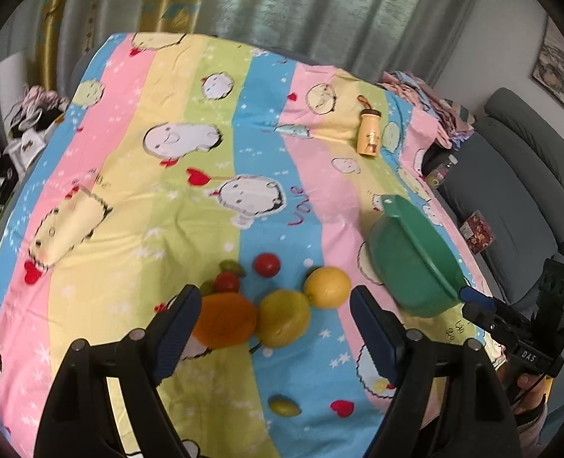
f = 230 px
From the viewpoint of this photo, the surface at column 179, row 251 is 243mm away.
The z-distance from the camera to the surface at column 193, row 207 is 285mm.
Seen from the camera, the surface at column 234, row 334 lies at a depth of 180mm.
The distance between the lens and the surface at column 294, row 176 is 415mm.
